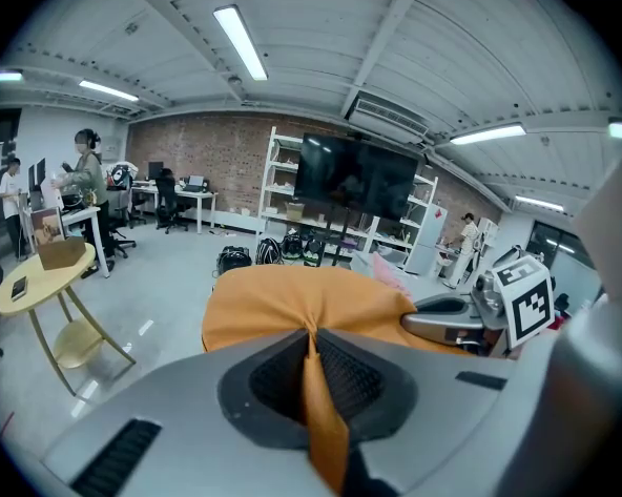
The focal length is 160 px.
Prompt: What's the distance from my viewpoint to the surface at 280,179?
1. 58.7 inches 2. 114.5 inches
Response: 2

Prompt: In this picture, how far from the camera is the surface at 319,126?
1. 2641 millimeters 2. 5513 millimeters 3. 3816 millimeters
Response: 1

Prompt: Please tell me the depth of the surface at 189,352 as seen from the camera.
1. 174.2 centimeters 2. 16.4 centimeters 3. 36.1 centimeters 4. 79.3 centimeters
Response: 4

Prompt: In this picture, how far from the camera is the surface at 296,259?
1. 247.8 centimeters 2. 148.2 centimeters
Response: 1

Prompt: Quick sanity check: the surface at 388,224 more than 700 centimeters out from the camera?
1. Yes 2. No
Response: 2

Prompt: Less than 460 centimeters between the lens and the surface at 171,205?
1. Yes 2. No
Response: 1

